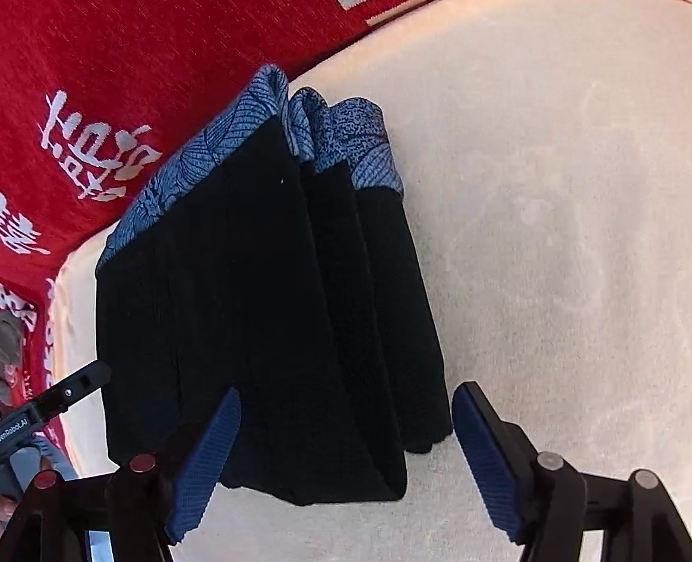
how far away is the surface at (378,98) from the camera in this shot
Report lengths in centimeters. Use a full sentence.
Answer:
In camera coordinates, the surface at (378,98) has a depth of 19.8 cm.
what's the real distance the surface at (419,207) to the surface at (273,229)
Report lengths in centimeters. Use a full sentence.
Answer:
The distance from the surface at (419,207) to the surface at (273,229) is 7.6 cm.
Could you estimate how far the surface at (351,226) is from the camera in centimeters? Use a full sentence.
Answer:
Along the camera's viewing axis, the surface at (351,226) is 14.7 cm out.
distance from camera to the surface at (273,229) in centimeters? Use a full sentence.
Answer:
In camera coordinates, the surface at (273,229) has a depth of 15.1 cm.
What is the distance between the camera and the surface at (336,359) in centimeters? Use a full sentence.
Answer:
The surface at (336,359) appears at a camera distance of 13.6 cm.
How far away does the surface at (419,207) sit from the point where this was shot in centimeters? Use a full sentence.
Answer:
In camera coordinates, the surface at (419,207) has a depth of 18.1 cm.
Which is closer to where the photo was taken from, the surface at (337,128) or the surface at (343,428)? Use a full sentence.
Answer:
When the surface at (337,128) and the surface at (343,428) are compared by distance to the camera, the closer is the surface at (343,428).
